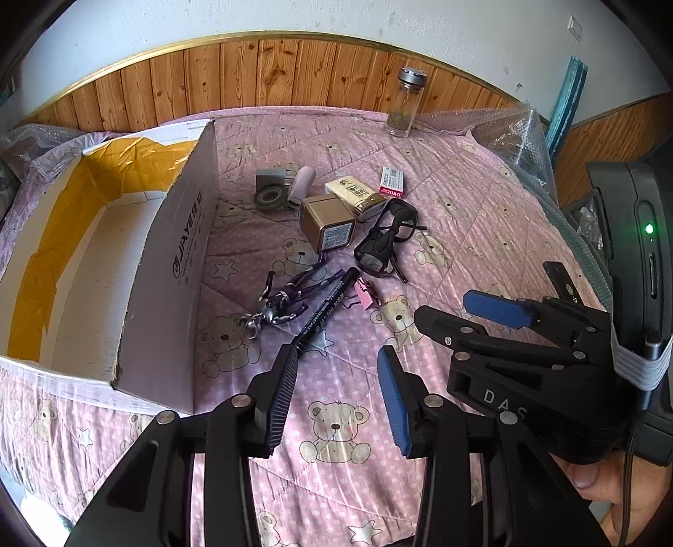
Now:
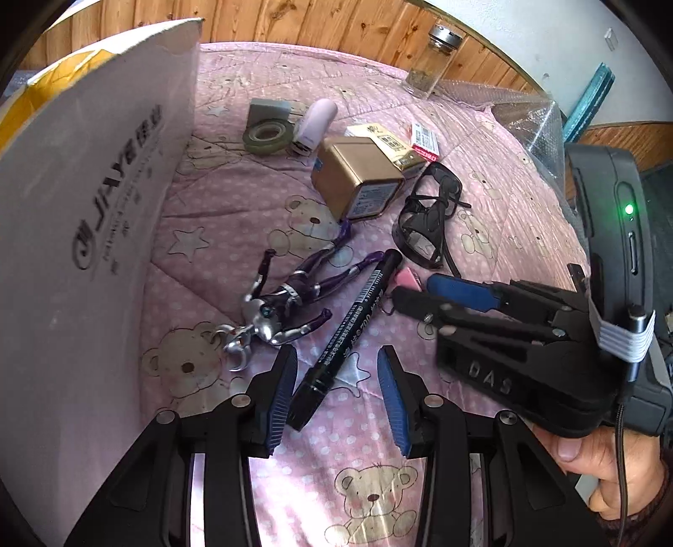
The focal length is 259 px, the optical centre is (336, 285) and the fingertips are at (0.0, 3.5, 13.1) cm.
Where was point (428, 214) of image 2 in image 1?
[378, 240]
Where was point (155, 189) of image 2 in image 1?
[202, 239]
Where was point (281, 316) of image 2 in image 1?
[277, 307]
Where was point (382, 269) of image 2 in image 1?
[343, 280]
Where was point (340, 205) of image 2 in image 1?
[316, 242]
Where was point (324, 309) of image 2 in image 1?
[303, 304]
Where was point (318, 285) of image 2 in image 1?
[300, 290]
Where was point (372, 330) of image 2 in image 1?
[335, 316]
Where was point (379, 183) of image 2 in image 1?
[337, 225]
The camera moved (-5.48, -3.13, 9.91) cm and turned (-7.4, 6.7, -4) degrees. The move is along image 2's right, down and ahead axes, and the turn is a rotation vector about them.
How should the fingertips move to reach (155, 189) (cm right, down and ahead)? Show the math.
In image 1: (202, 239)
Lens distortion: too large to triangulate
Depth ≈ 12.7 cm
Right of the camera ≈ -11.6 cm
Down from the camera ≈ -6.1 cm
Offset = (right, down, depth) - fingertips = (-11.6, -6.1, 12.7) - (0.0, 3.5, 13.1) = (-11.6, -9.6, -0.4) cm
Between the fingers? no
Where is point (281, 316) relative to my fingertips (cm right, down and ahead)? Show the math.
In image 1: (277, 307)
Lens distortion: small
Without the rotation = (277, 307) rotated by (7.4, -6.7, 4) degrees = (244, 268)
Shift in y = 268 - 316 = -48 px
Pixels from centre = 268 - 285 = -17 px
Depth = (focal length · move down - pixels from centre · move ahead) / shift = (259 · (-3.13) - (-17) · 9.91) / (-48) = (-810.67 - (-168.47)) / (-48) = -642.2 / (-48) = 13.4 cm
Right of the camera = (x - centre x) · depth / focal length = (281 - 336) · 13.4 / 259 = -2.8 cm
Down from the camera = (y - centre y) · depth / focal length = (316 - 285) · 13.4 / 259 = 1.6 cm
Offset = (right, down, depth) - fingertips = (-2.8, 1.6, 13.4) - (0.0, 3.5, 13.1) = (-2.8, -1.9, 0.3) cm
Between the fingers? maybe
